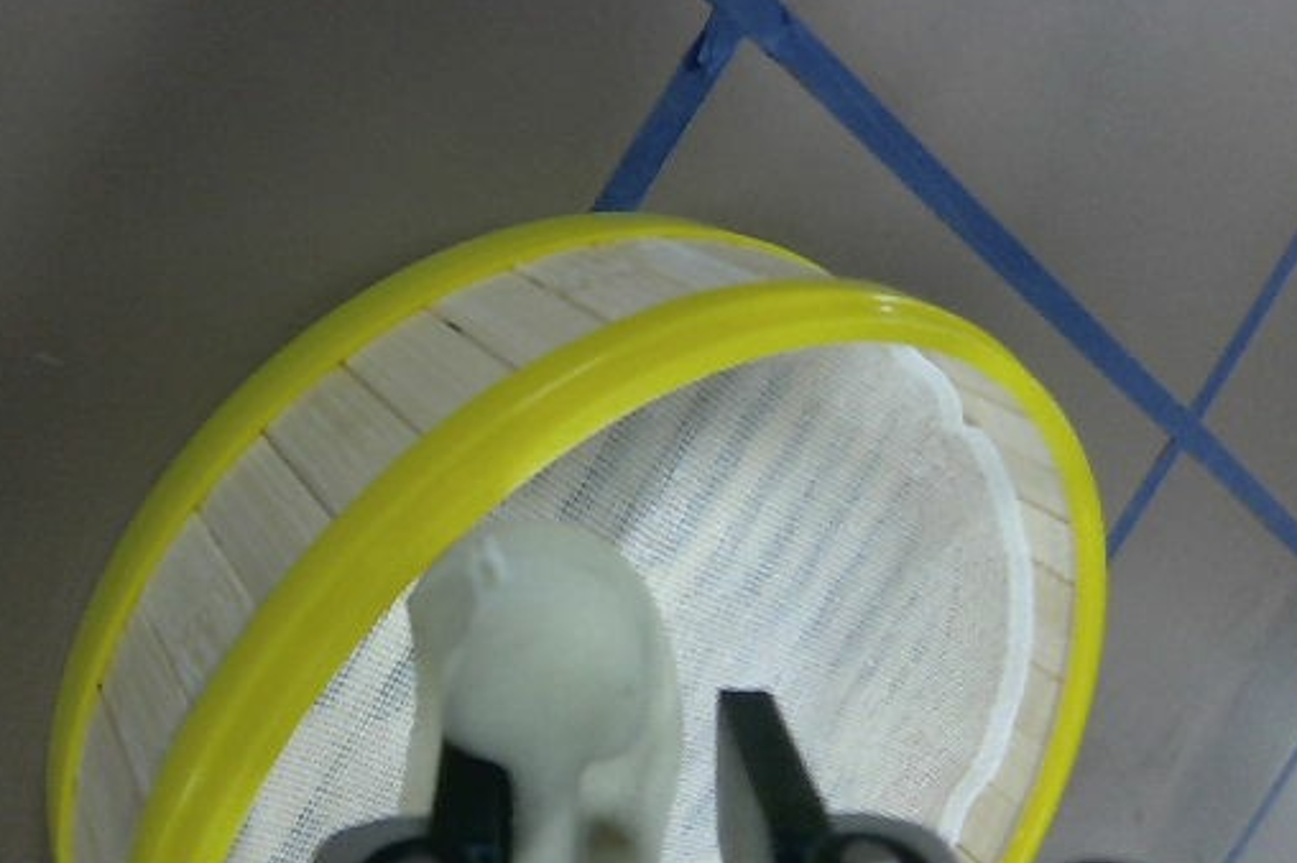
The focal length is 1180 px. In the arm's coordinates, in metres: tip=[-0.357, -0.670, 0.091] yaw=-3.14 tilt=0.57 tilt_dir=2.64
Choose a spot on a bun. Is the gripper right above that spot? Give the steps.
Bun: at (539, 682)
Spot straight below the gripper: (611, 765)
Offset right in the picture ≈ -0.012 m
Offset up in the picture ≈ 0.018 m
Picture right, in the arm's axes = (cos(yaw), sin(yaw)) = (cos(-3.14), sin(-3.14)) = (-1.000, -0.002)
Picture up, in the arm's axes = (-sin(yaw), cos(yaw)) = (0.002, -1.000)
Move = offset right × picture right + offset up × picture up = -0.012 × (-1.000, -0.002) + 0.018 × (0.002, -1.000) = (0.012, -0.018) m
Target = tip + move = (-0.357, -0.670) + (0.012, -0.018) = (-0.345, -0.688) m
Length of the move = √(0.012² + (-0.018)²) = 0.022 m
Lined up (within 0.02 m)? 0.022 ≥ 0.02, so no
